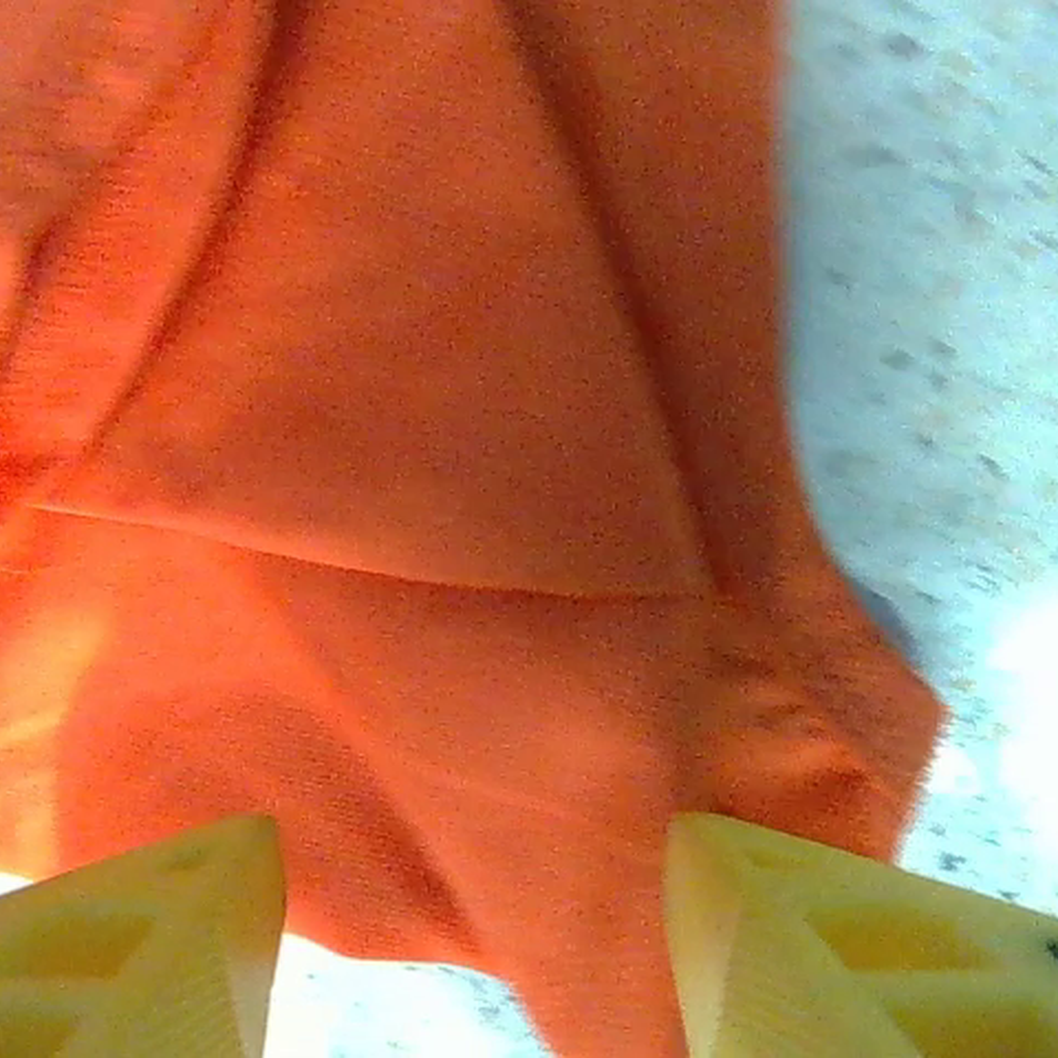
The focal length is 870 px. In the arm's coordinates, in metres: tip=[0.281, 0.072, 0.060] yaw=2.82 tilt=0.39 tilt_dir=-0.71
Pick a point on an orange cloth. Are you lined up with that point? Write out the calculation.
Orange cloth: at (307, 413)
Going straight down, the gripper lands at: (548, 721)
Gap right in the picture: about -0.043 m
Gap up in the picture: about 0.040 m
Picture right, in the arm's axes = (cos(yaw), sin(yaw)) = (cos(2.82), sin(2.82)) = (-0.949, 0.316)
Picture up, in the arm's axes = (-sin(yaw), cos(yaw)) = (-0.316, -0.949)
Move = gap right * picture right + gap up * picture up = -0.043 * (-0.949, 0.316) + 0.040 * (-0.316, -0.949) = (0.028, -0.052) m
Target = tip + move = (0.281, 0.072) + (0.028, -0.052) = (0.309, 0.020) m
Distance to move = sqrt(0.028^2 + (-0.052)^2) = 0.059 m
Lined up (within 0.02 m)? 0.059 >= 0.02, so no
